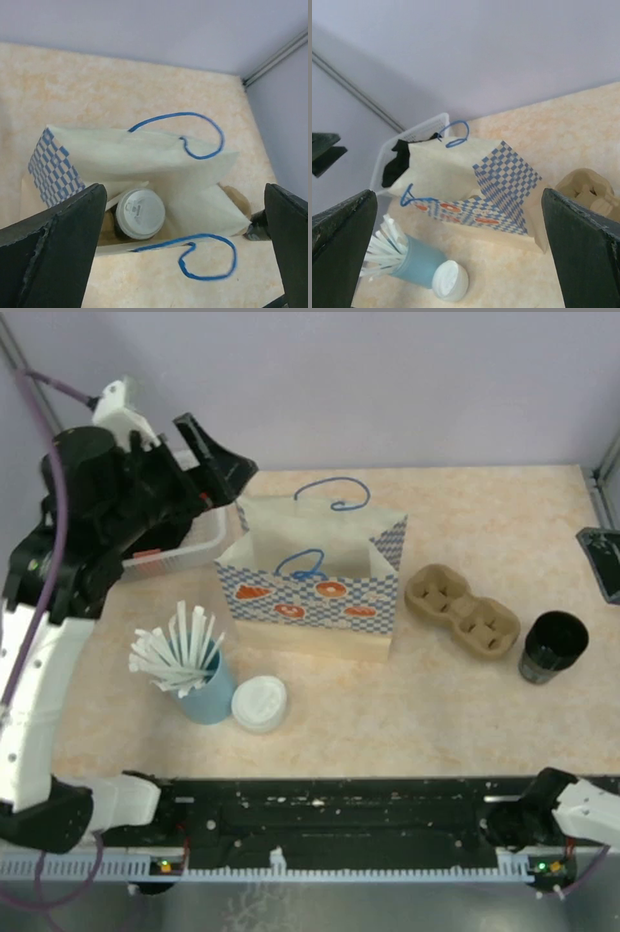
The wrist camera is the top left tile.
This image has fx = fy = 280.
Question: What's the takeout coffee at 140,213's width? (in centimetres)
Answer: In reality, the takeout coffee at 140,213 is 8.9 cm wide.

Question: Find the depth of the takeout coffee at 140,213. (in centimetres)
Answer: In camera coordinates, the takeout coffee at 140,213 has a depth of 48.8 cm.

